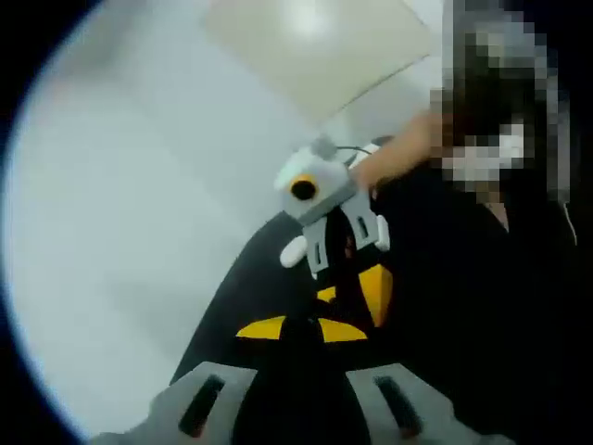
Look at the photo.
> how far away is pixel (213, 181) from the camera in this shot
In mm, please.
732 millimeters or so.
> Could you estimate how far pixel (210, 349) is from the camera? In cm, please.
About 31.1 centimeters from the camera.
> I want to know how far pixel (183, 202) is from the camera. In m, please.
Roughly 0.646 meters from the viewpoint.
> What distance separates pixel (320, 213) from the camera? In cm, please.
Close to 21.1 centimeters.
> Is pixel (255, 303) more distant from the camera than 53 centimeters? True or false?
False.
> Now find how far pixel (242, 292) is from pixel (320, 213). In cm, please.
30.6 centimeters or so.
